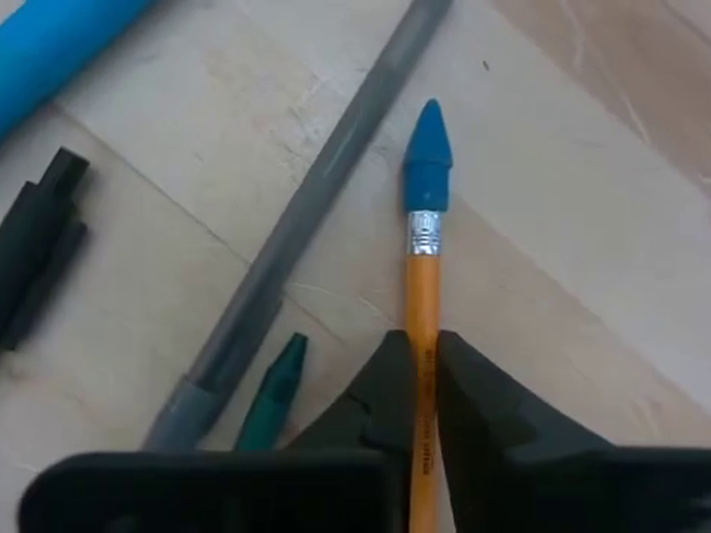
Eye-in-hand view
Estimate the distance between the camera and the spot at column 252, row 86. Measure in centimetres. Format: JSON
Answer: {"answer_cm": 10.8}
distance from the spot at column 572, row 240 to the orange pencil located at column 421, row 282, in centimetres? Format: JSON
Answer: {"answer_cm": 4.1}
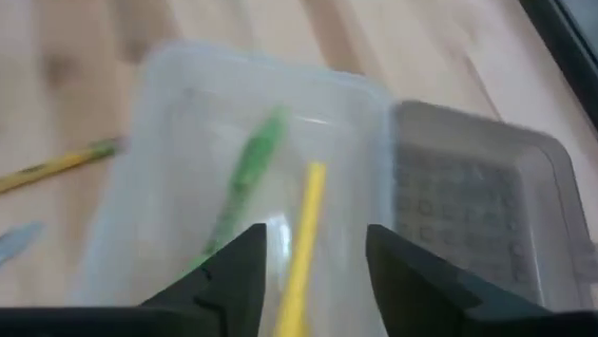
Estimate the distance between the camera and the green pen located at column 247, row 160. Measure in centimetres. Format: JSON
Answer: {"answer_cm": 19.3}
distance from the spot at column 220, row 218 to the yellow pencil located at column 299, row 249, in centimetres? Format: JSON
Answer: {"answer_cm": 4.5}
